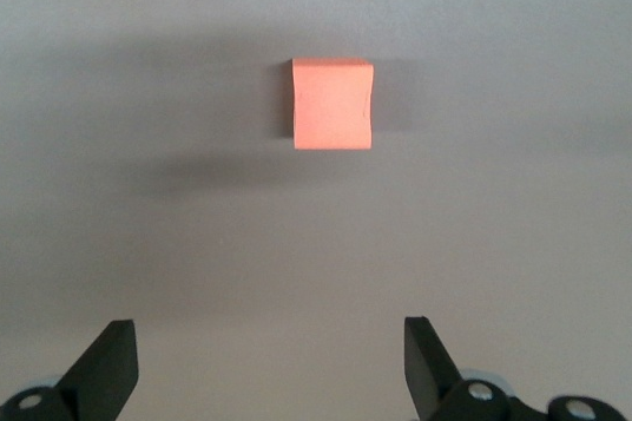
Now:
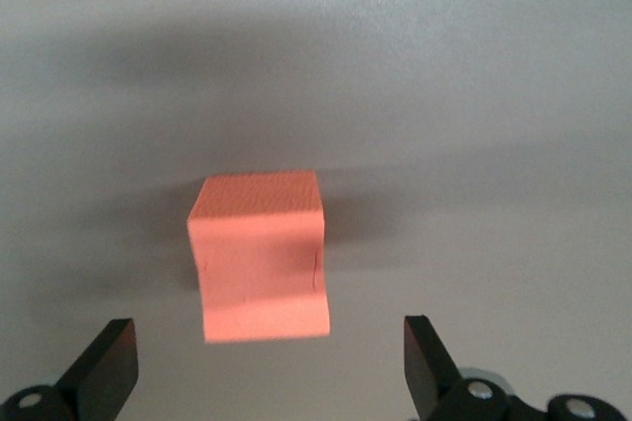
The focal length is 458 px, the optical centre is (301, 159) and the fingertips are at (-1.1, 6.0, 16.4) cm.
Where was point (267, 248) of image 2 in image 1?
[338, 86]
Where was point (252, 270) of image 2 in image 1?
[328, 101]
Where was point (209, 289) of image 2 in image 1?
[301, 111]
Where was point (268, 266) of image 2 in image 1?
[338, 98]
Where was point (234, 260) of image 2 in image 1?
[318, 92]
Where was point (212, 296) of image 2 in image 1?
[303, 116]
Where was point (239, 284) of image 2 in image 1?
[320, 110]
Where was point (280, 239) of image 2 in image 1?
[346, 81]
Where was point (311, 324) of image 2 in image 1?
[360, 139]
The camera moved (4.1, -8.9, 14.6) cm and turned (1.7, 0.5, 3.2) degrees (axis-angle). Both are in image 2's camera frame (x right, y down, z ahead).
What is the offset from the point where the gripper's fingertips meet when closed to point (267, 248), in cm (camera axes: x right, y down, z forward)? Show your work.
Match in image 1: (338, 86)
Lens distortion: small
With the camera's turn undone = (338, 86) rotated by (-1.7, -0.5, -3.2) degrees = (330, 98)
Parallax in y = 98 − 248 = -150 px
Pixels from centre = 98 − 159 = -61 px
Depth = (focal length × move down − pixels from centre × move ahead) / parallax = (458 × (-8.9) − (-61) × 14.6) / (-150) = (-4076.2 − (-890.6)) / (-150) = -3185.6 / (-150) = 21.2 cm
Right of the camera = (x − centre x) × depth / focal length = (267 − 301) × 21.2 / 458 = -1.6 cm
Down from the camera = (y − centre y) × depth / focal length = (248 − 159) × 21.2 / 458 = 4.1 cm
From the fingertips = (right, down, depth) − fingertips = (-1.6, 4.1, 21.2) − (-1.1, 6.0, 16.4) = (-0.5, -1.9, 4.8) cm
Would closing now pinch that exact spot? no
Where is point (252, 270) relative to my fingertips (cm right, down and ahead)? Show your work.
Match in image 1: (328, 101)
Lens distortion: small
With the camera's turn undone = (328, 101) rotated by (-1.7, -0.5, -3.2) degrees = (321, 113)
Parallax in y = 113 − 270 = -157 px
Pixels from centre = 113 − 159 = -46 px
Depth = (focal length × move down − pixels from centre × move ahead) / parallax = (458 × (-8.9) − (-46) × 14.6) / (-157) = (-4076.2 − (-671.6)) / (-157) = -3404.6 / (-157) = 21.7 cm
Right of the camera = (x − centre x) × depth / focal length = (252 − 301) × 21.7 / 458 = -2.3 cm
Down from the camera = (y − centre y) × depth / focal length = (270 − 159) × 21.7 / 458 = 5.3 cm
From the fingertips = (right, down, depth) − fingertips = (-2.3, 5.3, 21.7) − (-1.1, 6.0, 16.4) = (-1.2, -0.7, 5.3) cm
Would closing now pinch that exact spot? no
